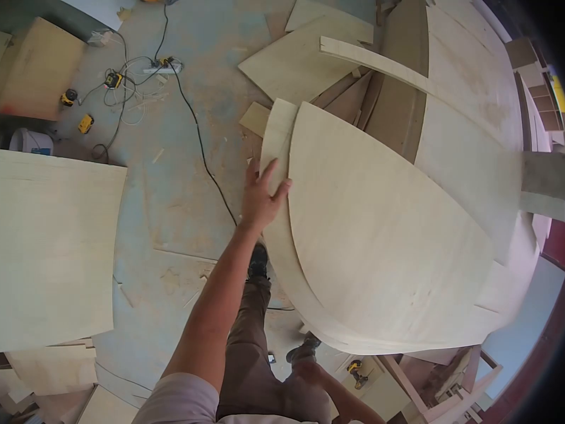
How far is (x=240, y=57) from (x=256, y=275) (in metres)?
1.14

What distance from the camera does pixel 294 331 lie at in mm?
1183

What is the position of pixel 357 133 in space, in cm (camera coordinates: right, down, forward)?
(19.5, -19.6, 50.7)

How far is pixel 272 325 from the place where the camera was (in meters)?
1.20

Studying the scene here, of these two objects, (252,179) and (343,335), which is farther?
(343,335)

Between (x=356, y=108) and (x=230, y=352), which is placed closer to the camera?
(x=230, y=352)

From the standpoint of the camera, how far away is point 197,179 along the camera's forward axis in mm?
998

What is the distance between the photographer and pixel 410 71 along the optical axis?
0.54 m

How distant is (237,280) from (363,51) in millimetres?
734

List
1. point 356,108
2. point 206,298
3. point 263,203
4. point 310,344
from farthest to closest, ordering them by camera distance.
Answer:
point 310,344, point 356,108, point 263,203, point 206,298

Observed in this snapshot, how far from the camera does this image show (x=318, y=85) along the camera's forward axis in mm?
961

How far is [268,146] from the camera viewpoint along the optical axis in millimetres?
501

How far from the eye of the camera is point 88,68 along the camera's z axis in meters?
0.75

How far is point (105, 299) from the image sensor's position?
1.01 meters

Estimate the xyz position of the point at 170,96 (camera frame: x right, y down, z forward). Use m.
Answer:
(-0.560, -0.607, 0.901)

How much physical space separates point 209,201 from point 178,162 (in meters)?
0.26

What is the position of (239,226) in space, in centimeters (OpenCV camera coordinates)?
(-8.8, 3.1, 44.5)

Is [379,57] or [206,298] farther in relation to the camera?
[379,57]

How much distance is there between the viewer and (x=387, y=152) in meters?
0.52

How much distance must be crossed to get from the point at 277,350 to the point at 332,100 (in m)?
1.50

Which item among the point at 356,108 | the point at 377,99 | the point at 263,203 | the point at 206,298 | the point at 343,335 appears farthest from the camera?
the point at 356,108

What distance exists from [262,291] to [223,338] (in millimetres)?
627

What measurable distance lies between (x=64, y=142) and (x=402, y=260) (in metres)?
1.88
